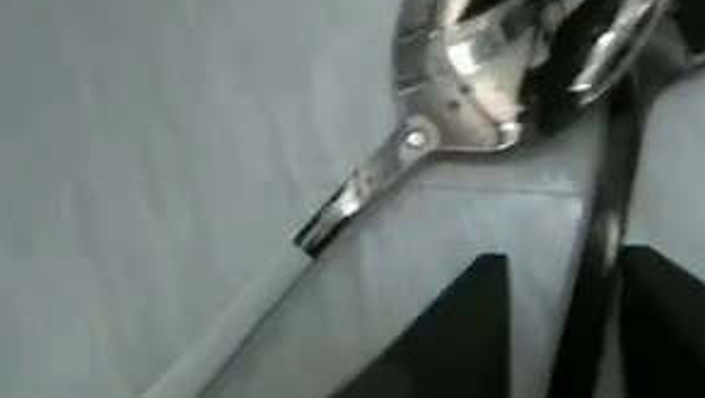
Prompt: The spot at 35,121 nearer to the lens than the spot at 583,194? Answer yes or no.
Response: no

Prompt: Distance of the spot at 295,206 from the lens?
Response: 113 mm, roughly.

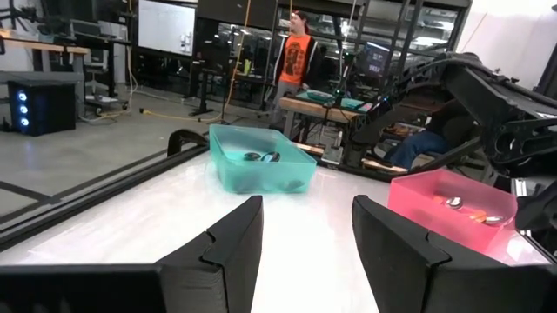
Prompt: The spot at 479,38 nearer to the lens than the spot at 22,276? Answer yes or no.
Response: no

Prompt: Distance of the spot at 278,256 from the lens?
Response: 374 mm, roughly.

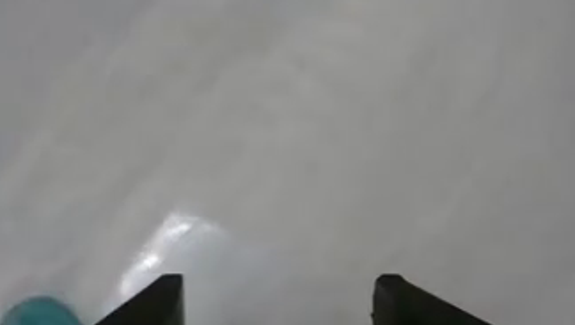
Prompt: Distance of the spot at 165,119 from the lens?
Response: 162 mm, roughly.

